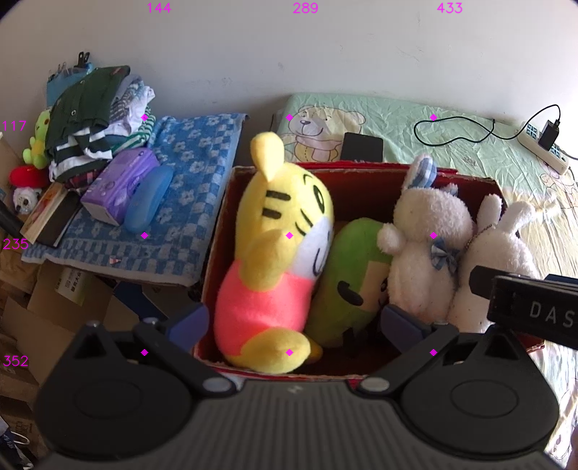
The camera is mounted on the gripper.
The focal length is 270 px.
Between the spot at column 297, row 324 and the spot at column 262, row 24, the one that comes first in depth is the spot at column 297, row 324.
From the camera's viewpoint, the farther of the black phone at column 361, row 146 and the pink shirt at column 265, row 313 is the black phone.
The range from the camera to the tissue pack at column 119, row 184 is 390 mm.
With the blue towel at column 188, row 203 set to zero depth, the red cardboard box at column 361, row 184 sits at -163 mm.
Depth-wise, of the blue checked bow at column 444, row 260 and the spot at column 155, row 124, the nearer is the blue checked bow at column 444, row 260.
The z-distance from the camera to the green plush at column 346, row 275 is 226 mm.
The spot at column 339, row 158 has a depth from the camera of 436 mm.
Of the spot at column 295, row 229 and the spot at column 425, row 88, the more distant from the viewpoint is the spot at column 425, row 88.
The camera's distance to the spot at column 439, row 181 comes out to 250 mm.
